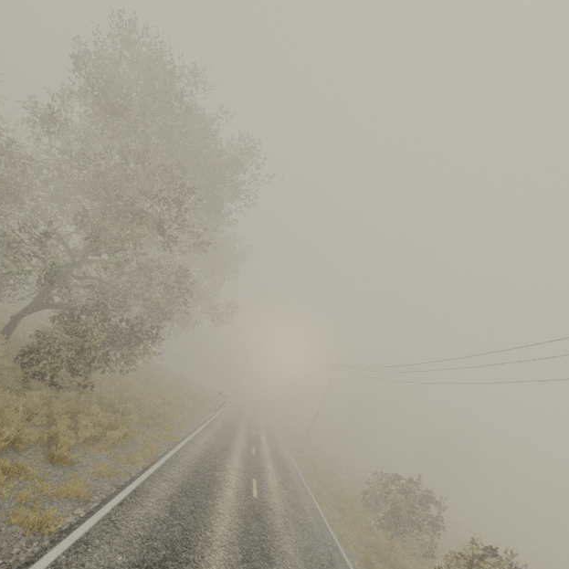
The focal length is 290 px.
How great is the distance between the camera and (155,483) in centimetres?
847

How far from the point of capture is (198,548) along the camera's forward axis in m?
6.44

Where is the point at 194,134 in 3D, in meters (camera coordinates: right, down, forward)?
(-5.58, -9.22, 17.87)

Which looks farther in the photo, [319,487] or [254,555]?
[319,487]

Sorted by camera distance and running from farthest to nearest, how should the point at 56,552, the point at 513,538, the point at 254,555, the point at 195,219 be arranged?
1. the point at 513,538
2. the point at 195,219
3. the point at 254,555
4. the point at 56,552

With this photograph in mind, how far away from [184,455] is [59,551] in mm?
7699

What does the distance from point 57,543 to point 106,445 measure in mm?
5035

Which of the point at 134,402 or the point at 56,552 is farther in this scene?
the point at 134,402

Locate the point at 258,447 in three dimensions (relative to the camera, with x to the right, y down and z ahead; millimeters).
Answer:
(-1875, 11434, 20516)

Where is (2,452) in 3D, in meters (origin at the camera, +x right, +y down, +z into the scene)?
(-6.50, 3.86, 6.69)

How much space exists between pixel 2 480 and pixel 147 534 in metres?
3.00

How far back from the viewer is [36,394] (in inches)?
395

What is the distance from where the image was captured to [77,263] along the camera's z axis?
1631 cm

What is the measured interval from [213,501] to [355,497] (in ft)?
55.4

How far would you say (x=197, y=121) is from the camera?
1779 centimetres

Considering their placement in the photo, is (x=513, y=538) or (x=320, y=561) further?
(x=513, y=538)

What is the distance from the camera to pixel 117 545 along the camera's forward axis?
5.42 meters

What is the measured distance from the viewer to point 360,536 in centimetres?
1361

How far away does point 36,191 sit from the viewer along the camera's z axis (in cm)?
1649

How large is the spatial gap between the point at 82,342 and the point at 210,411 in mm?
18228

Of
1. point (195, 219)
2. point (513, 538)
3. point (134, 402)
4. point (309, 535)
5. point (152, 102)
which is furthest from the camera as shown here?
point (513, 538)
